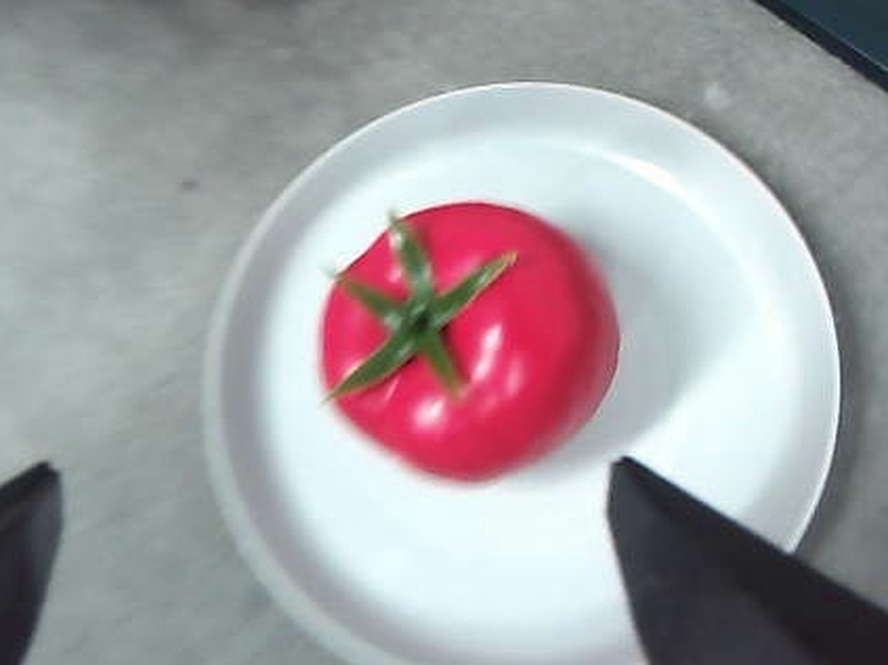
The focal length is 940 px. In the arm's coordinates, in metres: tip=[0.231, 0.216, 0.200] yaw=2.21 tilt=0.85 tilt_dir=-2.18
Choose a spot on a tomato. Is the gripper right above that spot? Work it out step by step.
Tomato: at (469, 336)
Going straight down, the gripper lands at: (529, 600)
Offset right in the image ≈ -0.002 m
Offset up in the image ≈ 0.059 m
Image right, in the arm's axes = (cos(yaw), sin(yaw)) = (cos(2.21), sin(2.21)) = (-0.597, 0.803)
Image up, in the arm's axes = (-sin(yaw), cos(yaw)) = (-0.803, -0.597)
Move = offset right · image right + offset up · image up = -0.002 · (-0.597, 0.803) + 0.059 · (-0.803, -0.597) = (-0.046, -0.037) m
Goal = tip + move = (0.231, 0.216) + (-0.046, -0.037) = (0.185, 0.179) m
Distance to move = √((-0.046)² + (-0.037)²) = 0.059 m
Lined up (within 0.02 m)? 0.059 ≥ 0.02, so no
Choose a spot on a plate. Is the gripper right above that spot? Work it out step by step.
Plate: at (737, 391)
Going straight down, the gripper lands at: (529, 600)
Offset right in the image ≈ 0.064 m
Offset up in the image ≈ 0.056 m
Image right, in the arm's axes = (cos(yaw), sin(yaw)) = (cos(2.21), sin(2.21)) = (-0.597, 0.803)
Image up, in the arm's axes = (-sin(yaw), cos(yaw)) = (-0.803, -0.597)
Move = offset right · image right + offset up · image up = 0.064 · (-0.597, 0.803) + 0.056 · (-0.803, -0.597) = (-0.083, 0.018) m
Goal = tip + move = (0.231, 0.216) + (-0.083, 0.018) = (0.148, 0.234) m
Distance to move = √((-0.083)² + 0.018²) = 0.085 m
Lined up (within 0.02 m)? 0.085 ≥ 0.02, so no
